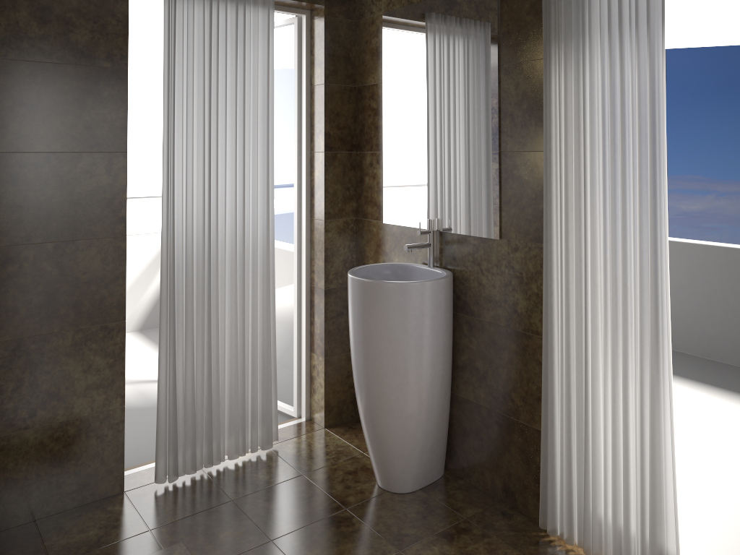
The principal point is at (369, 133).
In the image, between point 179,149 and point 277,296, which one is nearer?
point 179,149

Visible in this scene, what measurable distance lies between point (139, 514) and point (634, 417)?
1910mm

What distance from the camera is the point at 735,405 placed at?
3.58 m

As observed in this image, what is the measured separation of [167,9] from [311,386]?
207 cm

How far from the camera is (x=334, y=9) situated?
10.9ft

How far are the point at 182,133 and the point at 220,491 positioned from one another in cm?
153

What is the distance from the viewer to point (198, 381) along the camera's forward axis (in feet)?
9.08

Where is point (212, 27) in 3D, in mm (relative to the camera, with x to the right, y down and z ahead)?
(-731, -494, 2891)

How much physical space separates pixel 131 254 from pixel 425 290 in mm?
3343

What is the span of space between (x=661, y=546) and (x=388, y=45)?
7.46ft

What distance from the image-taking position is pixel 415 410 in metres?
2.53

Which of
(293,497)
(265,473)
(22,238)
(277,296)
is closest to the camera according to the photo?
(22,238)

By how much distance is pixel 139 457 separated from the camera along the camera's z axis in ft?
9.78

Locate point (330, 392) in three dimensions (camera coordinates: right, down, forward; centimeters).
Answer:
(-21, 135, 325)

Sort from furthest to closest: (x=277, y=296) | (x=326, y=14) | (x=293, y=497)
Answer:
(x=277, y=296) > (x=326, y=14) > (x=293, y=497)

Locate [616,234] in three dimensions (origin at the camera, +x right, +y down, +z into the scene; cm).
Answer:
(84, 34, 212)

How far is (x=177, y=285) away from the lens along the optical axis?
275 centimetres

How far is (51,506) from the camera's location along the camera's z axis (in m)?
2.46

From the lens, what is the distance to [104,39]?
2.62 metres

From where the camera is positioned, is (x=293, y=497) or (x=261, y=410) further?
(x=261, y=410)

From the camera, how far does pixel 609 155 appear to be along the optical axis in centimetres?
214

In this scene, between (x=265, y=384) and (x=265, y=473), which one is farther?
(x=265, y=384)

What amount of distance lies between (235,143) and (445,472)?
5.76 feet
